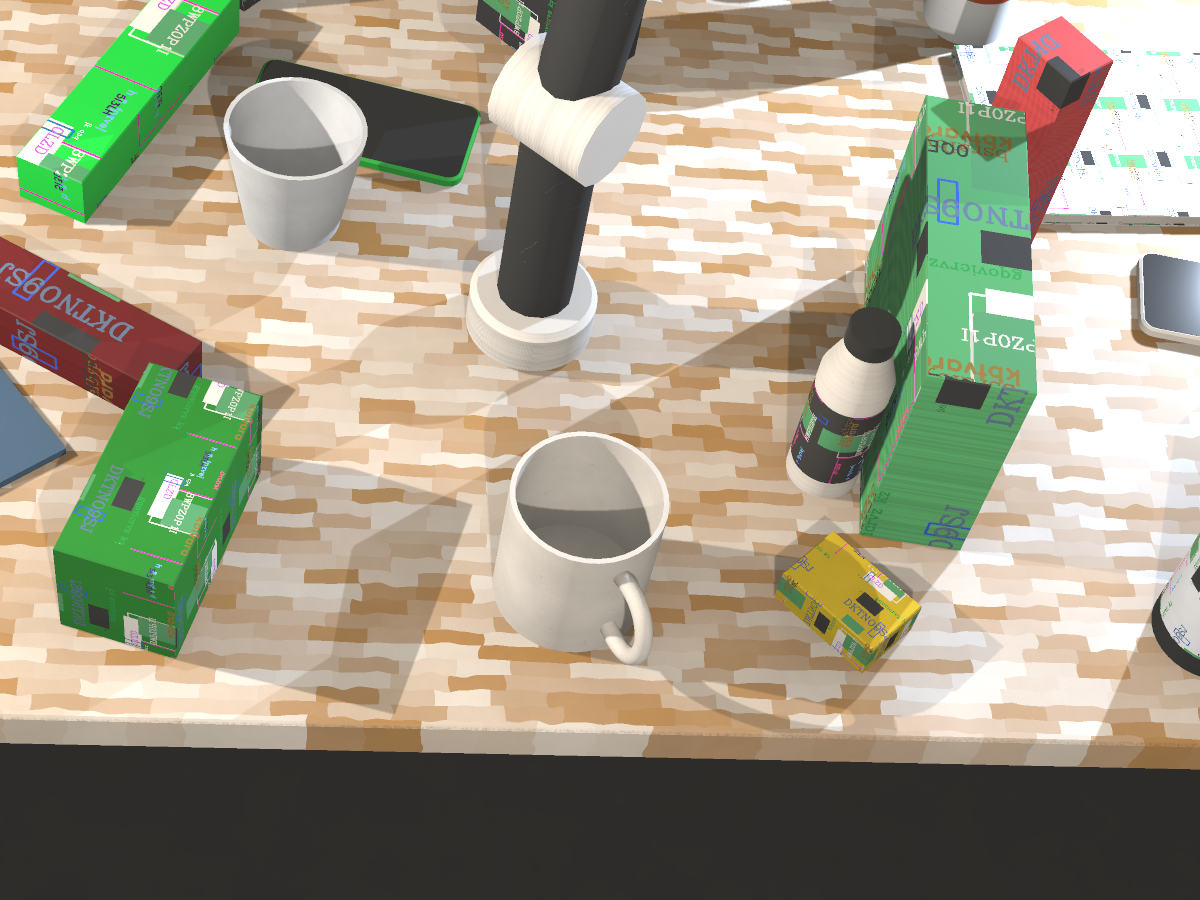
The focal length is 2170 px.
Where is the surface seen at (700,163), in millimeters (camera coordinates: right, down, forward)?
(67, -191, 1452)

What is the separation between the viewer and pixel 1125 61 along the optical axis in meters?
1.559

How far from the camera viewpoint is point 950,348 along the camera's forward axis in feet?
3.868

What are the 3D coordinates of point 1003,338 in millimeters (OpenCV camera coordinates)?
(221, -61, 1189)

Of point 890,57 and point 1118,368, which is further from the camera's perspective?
point 890,57

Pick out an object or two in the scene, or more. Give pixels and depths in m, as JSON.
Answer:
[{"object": "mug", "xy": [583, 519], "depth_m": 1.252}, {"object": "box", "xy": [847, 601], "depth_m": 1.226}]

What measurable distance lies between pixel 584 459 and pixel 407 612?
0.428ft

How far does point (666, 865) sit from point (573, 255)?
103.5 centimetres

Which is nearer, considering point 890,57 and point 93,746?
point 890,57

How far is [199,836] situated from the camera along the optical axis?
2109 mm

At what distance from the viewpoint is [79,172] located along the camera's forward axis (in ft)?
4.329

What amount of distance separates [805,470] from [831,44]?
1.292 ft

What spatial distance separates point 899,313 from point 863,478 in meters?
0.103

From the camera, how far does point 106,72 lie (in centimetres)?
137.2

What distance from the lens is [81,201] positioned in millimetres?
1329

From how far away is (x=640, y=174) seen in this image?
4.717 feet

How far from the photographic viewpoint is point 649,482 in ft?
3.906
